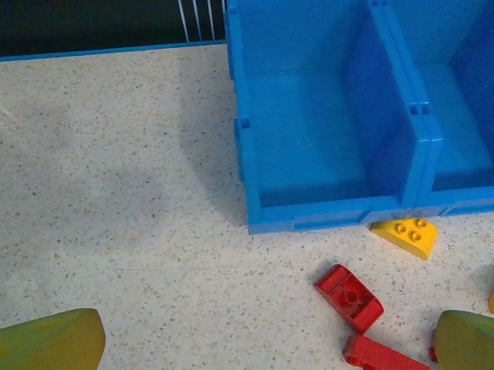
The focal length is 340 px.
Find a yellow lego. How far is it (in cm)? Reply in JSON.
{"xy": [414, 235], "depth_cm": 33.0}
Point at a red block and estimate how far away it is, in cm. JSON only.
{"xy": [340, 287], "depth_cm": 31.5}
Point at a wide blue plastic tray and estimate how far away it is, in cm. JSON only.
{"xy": [384, 111], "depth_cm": 32.5}
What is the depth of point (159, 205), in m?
0.361
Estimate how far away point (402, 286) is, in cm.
33.2
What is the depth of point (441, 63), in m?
0.446
